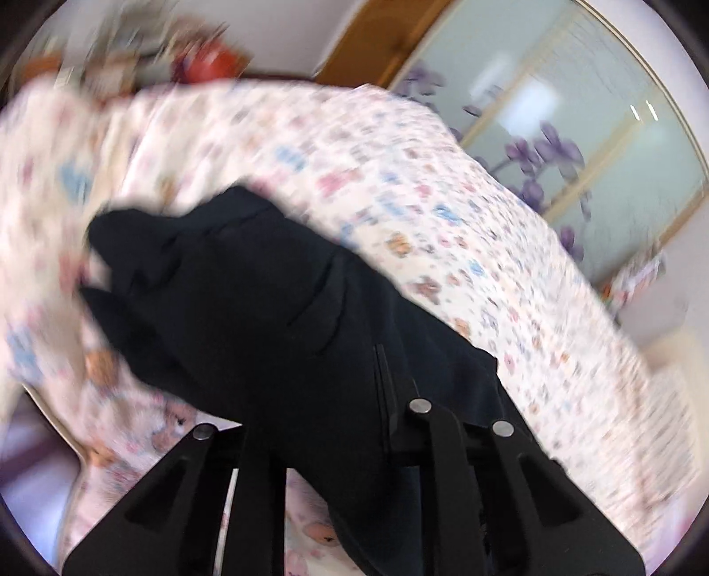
1. Now determine: the point at (x=143, y=346) or the point at (x=480, y=91), which is farther from the camera?
Options: the point at (x=480, y=91) | the point at (x=143, y=346)
the point at (x=480, y=91)
2. What is the distance between the camera and the point at (x=290, y=190)?
Options: 0.044 meters | 0.291 meters | 0.155 meters | 0.083 meters
0.291 meters
3. Which sits closer to the camera, the point at (x=518, y=250) or the point at (x=395, y=305), in this frame?
Options: the point at (x=395, y=305) | the point at (x=518, y=250)
the point at (x=395, y=305)
4. What depth would a depth sensor at the camera report for the point at (x=495, y=114)?
Options: 2.638 meters | 1.457 meters
1.457 meters
5. Estimate the camera's range to the point at (x=342, y=75).
Options: 2.084 meters | 0.489 meters | 1.009 meters | 4.302 meters
2.084 meters
